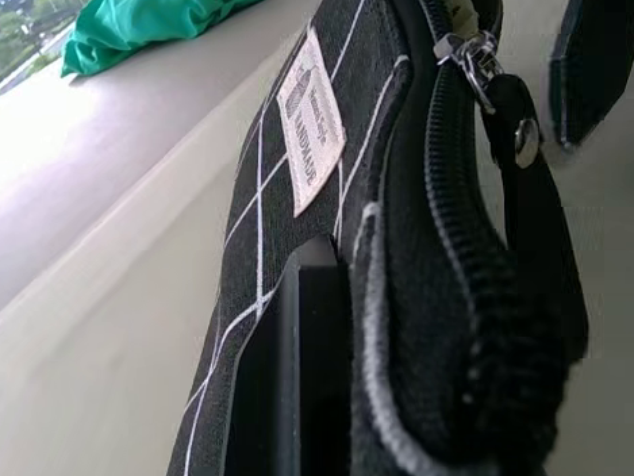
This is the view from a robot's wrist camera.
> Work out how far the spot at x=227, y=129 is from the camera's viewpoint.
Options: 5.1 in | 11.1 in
11.1 in
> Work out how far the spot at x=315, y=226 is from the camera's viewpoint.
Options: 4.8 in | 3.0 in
4.8 in
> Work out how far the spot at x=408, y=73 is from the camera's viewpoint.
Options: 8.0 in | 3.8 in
3.8 in
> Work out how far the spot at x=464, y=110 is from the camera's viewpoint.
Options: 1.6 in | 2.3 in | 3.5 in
3.5 in
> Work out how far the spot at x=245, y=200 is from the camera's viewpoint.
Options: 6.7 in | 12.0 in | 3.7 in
6.7 in
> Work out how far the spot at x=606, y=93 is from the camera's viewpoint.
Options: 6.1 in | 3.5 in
6.1 in
